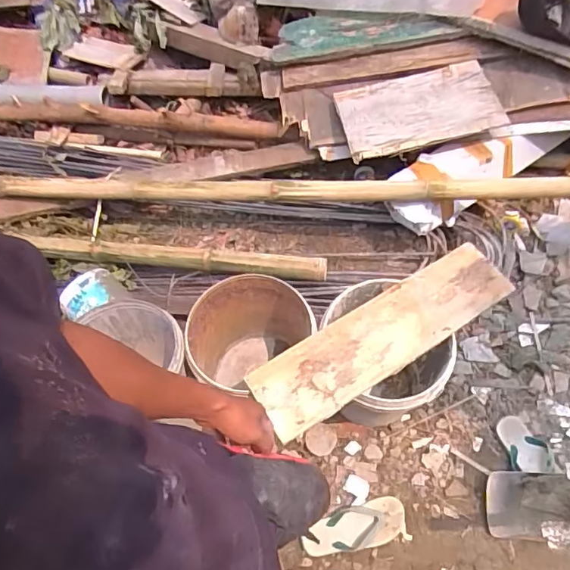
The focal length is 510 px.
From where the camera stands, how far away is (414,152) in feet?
5.165

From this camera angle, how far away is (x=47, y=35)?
206.6 cm

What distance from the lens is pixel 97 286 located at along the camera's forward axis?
4.637 ft

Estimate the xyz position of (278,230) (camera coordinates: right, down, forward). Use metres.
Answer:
(-0.020, -0.189, 1.760)

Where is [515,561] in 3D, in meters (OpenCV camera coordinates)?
(0.562, 0.673, 1.204)

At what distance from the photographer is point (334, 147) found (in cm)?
168.4

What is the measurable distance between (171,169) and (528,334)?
1.277m

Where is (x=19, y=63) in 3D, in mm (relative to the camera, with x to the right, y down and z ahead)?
(-1057, -879, 2064)

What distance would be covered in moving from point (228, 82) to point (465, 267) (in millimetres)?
1233

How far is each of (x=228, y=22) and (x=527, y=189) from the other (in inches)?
47.75

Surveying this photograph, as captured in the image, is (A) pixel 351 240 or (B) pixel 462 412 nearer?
(B) pixel 462 412

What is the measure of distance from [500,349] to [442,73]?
0.903 metres

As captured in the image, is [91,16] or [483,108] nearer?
[483,108]

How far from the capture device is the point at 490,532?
4.066 feet

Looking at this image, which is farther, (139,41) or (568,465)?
(139,41)

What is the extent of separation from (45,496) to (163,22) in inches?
82.76

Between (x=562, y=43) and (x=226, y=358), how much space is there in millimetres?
1389

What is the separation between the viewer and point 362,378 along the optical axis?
108.5cm

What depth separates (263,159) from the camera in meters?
1.797

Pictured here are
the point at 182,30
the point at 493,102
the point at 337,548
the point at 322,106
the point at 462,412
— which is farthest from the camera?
the point at 182,30

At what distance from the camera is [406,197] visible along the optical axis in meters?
1.461

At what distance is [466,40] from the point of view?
1631mm

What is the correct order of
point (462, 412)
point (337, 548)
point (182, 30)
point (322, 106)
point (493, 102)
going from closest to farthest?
point (337, 548) → point (462, 412) → point (493, 102) → point (322, 106) → point (182, 30)
